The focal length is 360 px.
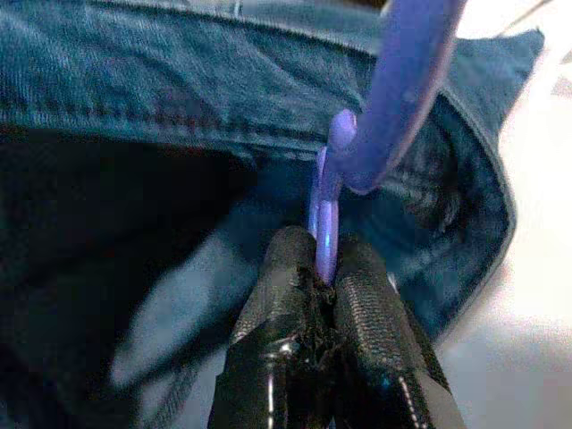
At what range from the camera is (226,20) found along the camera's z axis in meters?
0.095

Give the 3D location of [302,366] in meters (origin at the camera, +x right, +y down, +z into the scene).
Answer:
(0.002, 0.023, 0.054)

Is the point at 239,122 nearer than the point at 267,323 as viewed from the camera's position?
No

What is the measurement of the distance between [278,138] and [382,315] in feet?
0.200

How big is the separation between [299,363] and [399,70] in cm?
4.6

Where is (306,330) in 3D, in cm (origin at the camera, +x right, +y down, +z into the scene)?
(0.3, 1.9, 5.8)

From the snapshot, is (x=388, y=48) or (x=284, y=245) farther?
(x=284, y=245)

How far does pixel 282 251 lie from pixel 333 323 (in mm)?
18

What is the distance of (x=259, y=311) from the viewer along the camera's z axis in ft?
0.203

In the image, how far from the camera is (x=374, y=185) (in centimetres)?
6.1

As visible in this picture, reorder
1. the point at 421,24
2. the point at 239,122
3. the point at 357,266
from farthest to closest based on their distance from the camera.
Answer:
the point at 239,122 → the point at 357,266 → the point at 421,24

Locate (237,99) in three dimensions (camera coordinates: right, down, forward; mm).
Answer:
(-14, -32, 101)

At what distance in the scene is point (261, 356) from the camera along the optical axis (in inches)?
2.15

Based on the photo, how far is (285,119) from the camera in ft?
0.345

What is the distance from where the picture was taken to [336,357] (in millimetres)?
60

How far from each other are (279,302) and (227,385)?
15mm

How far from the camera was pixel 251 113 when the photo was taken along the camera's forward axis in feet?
0.336

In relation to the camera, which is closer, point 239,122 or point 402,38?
point 402,38

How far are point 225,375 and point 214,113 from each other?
6.8cm

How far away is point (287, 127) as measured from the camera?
0.344ft

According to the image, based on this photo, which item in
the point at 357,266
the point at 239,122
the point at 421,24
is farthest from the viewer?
the point at 239,122

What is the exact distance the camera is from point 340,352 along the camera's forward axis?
61 millimetres

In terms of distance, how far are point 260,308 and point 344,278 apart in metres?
0.019
